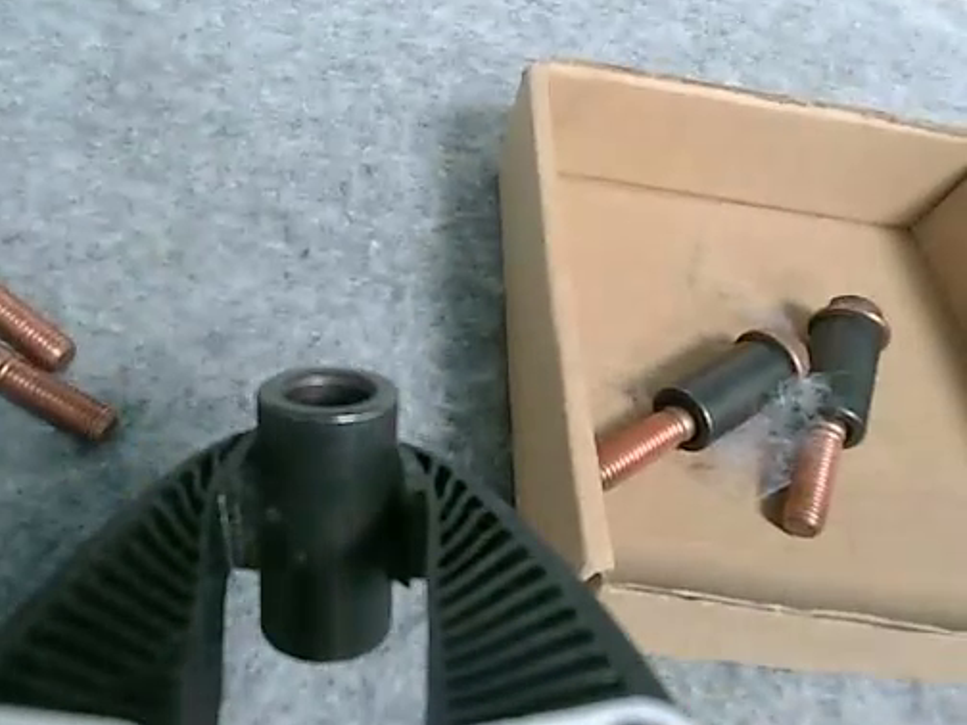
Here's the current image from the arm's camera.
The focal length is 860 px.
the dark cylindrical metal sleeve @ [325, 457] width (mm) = 17
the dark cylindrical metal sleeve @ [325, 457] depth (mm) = 110
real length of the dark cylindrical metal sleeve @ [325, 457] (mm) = 39
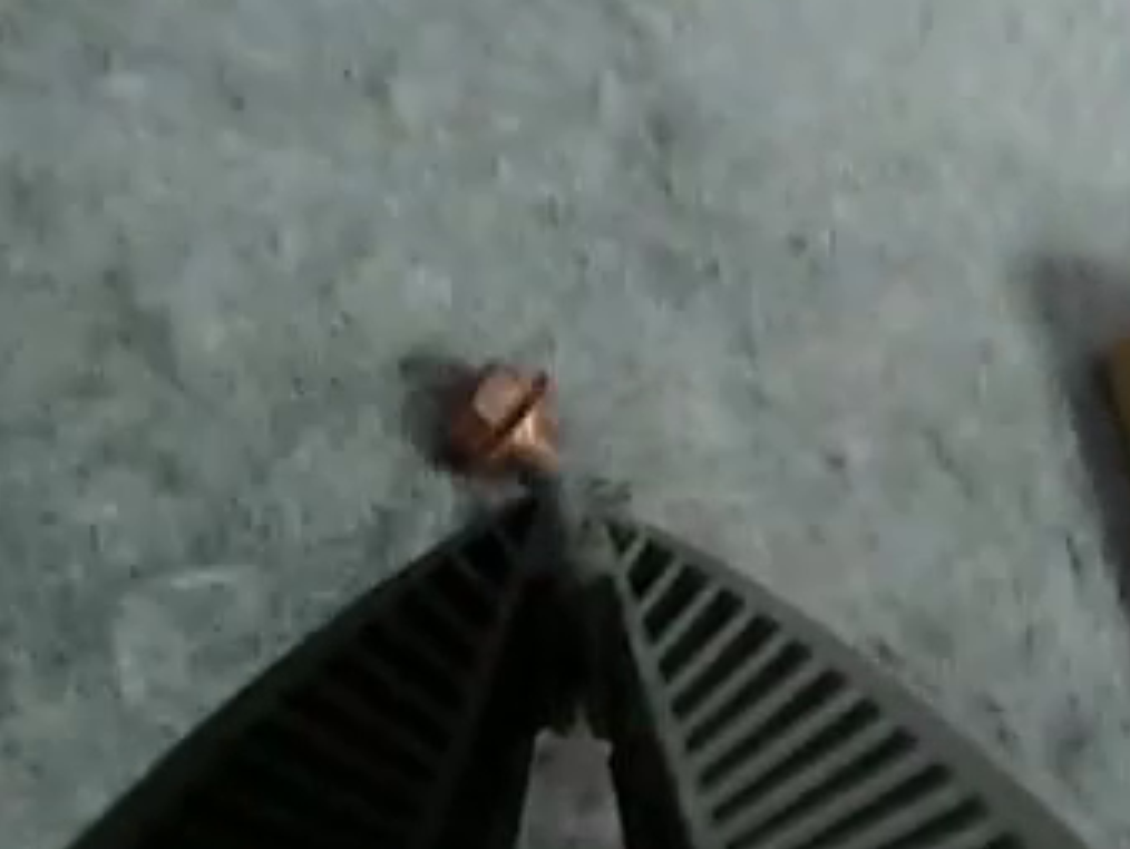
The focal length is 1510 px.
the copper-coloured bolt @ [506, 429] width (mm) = 16
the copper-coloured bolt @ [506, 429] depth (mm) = 221
